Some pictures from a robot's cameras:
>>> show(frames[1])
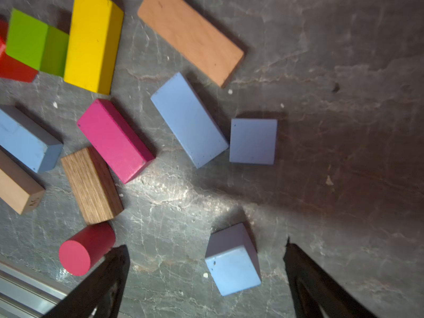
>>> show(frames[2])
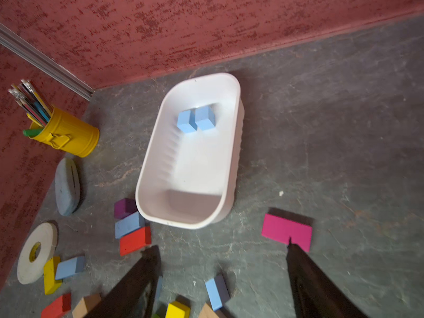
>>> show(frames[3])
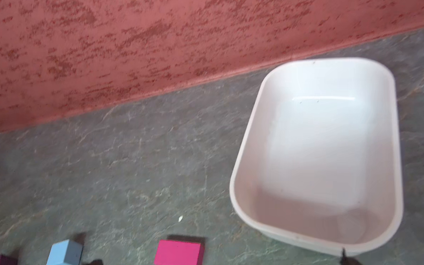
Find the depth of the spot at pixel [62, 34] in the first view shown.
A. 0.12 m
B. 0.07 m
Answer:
A
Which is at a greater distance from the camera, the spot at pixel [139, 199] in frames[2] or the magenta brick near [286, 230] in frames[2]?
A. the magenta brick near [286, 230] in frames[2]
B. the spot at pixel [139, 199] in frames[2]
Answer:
B
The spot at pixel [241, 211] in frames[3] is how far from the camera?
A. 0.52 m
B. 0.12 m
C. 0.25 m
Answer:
C
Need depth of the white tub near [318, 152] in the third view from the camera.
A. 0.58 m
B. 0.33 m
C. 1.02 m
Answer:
B
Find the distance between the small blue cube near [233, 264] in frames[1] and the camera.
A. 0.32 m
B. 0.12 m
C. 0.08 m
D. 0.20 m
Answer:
B
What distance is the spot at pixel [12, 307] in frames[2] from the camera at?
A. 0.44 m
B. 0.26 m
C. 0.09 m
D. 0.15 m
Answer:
A
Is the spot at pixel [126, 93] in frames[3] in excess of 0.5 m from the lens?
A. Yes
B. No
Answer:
A
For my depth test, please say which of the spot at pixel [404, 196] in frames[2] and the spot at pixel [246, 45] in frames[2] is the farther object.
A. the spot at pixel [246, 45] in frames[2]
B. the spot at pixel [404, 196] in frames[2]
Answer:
A
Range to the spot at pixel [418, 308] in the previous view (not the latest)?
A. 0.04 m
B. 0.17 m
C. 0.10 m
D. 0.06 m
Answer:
B
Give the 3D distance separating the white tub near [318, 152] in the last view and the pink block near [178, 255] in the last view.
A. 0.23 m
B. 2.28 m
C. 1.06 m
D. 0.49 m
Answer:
A
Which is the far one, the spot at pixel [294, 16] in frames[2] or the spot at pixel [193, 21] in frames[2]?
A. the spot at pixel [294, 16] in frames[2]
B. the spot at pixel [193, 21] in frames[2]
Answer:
B
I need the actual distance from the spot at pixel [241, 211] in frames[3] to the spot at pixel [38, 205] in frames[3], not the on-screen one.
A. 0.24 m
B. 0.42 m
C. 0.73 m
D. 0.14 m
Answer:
B
